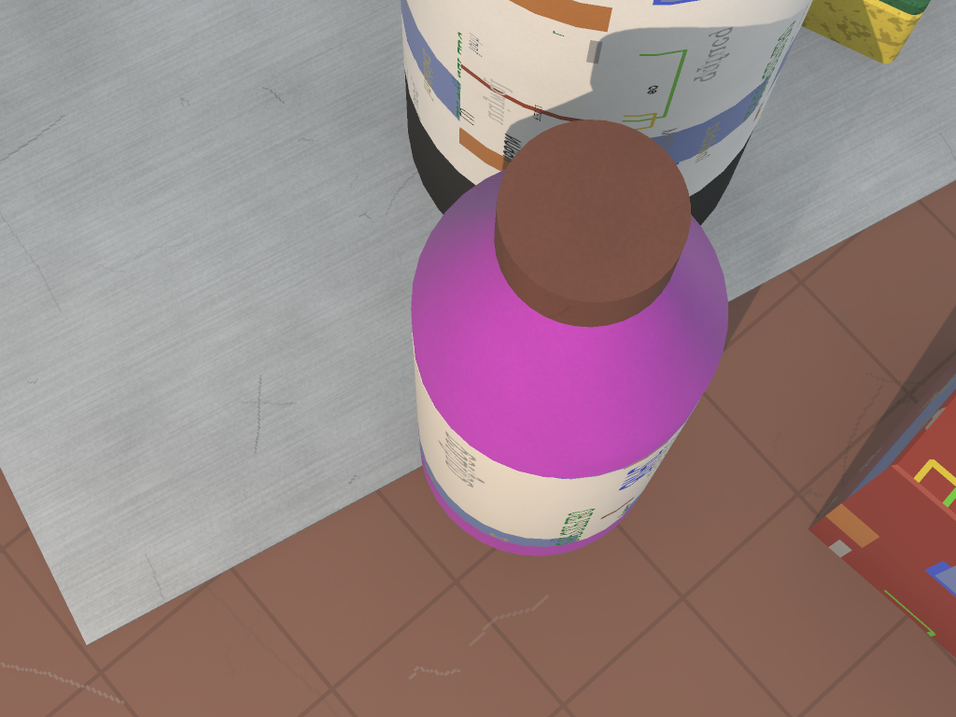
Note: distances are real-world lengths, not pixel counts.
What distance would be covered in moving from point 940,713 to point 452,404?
0.17 m

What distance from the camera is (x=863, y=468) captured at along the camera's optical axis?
1.307 feet

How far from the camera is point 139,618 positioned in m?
0.39

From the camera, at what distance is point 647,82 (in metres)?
0.31

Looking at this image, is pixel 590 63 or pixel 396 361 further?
pixel 396 361

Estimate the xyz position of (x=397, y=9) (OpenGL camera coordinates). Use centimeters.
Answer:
(-2.2, 9.4, -43.7)

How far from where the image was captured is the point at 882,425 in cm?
41.0

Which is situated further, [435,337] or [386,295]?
[386,295]

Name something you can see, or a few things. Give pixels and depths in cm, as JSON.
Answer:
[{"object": "bottle", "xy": [562, 337], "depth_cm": 26.6}]

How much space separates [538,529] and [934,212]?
14.6cm

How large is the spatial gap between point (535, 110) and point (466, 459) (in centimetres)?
7.1

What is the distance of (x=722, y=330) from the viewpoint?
294 millimetres

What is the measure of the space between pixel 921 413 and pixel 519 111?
0.12 metres

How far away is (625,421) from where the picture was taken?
28.4 centimetres

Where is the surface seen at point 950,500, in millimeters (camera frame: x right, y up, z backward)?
(94, -28, -325)

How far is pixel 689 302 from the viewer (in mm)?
279

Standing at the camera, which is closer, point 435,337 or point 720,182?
point 435,337

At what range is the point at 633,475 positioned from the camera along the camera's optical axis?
322 mm
